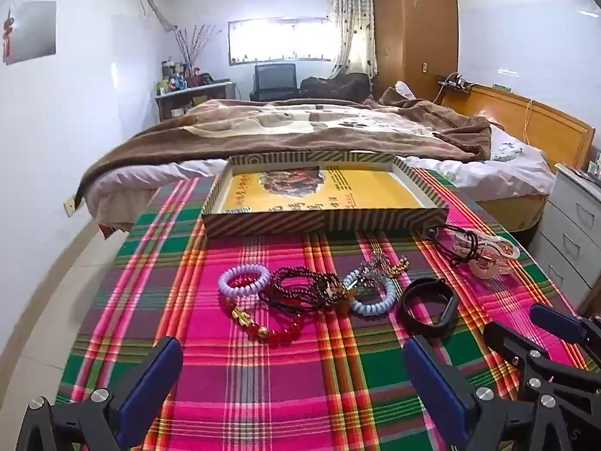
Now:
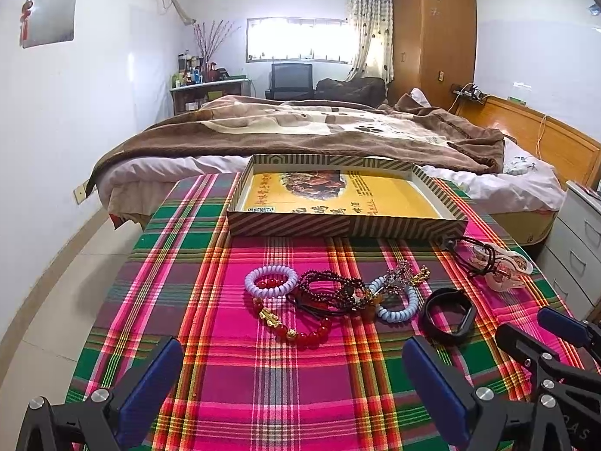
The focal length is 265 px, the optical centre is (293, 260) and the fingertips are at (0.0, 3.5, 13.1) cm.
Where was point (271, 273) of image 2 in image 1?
[246, 272]
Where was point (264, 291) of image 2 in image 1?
[235, 290]
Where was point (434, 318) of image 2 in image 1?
[413, 310]
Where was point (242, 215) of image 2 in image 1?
[218, 217]
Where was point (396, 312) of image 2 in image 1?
[372, 305]
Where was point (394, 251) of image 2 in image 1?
[371, 243]
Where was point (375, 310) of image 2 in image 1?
[349, 304]
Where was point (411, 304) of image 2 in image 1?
[388, 296]
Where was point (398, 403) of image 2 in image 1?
[374, 399]
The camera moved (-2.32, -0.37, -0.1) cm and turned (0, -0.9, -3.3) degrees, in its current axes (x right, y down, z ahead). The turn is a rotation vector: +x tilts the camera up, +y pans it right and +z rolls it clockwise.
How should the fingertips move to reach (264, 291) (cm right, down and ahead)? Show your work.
Match in image 1: (235, 290)
Lens distortion: small
Without the rotation = (235, 290) rotated by (0, 0.9, 3.3) degrees = (238, 287)
Shift in x = 238 - 264 = -26 px
Pixels from centre = 238 - 293 = -55 px
Depth = (focal length * move right - pixels from centre * move ahead) / shift = (265 * (-2.32) - (-55) * (-0.1)) / (-26) = (-614.8 - 5.5) / (-26) = -620.3 / (-26) = 23.9 cm
Right of the camera ≈ -2.7 cm
Down from the camera ≈ 2.9 cm
From the fingertips = (right, down, depth) - fingertips = (-2.7, 2.9, 23.9) - (0.0, 3.5, 13.1) = (-2.7, -0.6, 10.8) cm
Between the fingers? no
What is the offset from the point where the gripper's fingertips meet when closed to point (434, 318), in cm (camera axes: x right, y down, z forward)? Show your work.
Match in image 1: (413, 310)
Lens distortion: too large to triangulate
Depth by eye ≈ 22.7 cm
Right of the camera ≈ 13.7 cm
Down from the camera ≈ 5.7 cm
From the fingertips = (right, down, depth) - fingertips = (13.7, 5.7, 22.7) - (0.0, 3.5, 13.1) = (13.7, 2.2, 9.6) cm
Between the fingers? no
